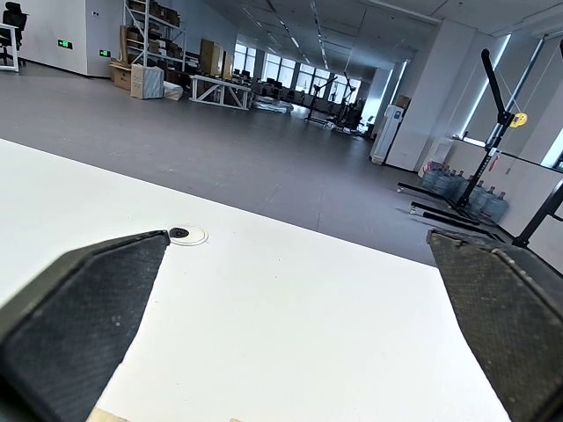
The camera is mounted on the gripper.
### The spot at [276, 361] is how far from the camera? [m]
0.258 metres

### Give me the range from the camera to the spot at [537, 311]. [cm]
5.5 centimetres

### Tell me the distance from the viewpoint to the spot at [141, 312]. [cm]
8.0 centimetres

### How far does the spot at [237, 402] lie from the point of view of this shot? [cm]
21.8 centimetres

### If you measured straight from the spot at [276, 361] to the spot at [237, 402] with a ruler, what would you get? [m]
0.051 metres

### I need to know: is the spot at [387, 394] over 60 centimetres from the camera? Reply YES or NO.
NO

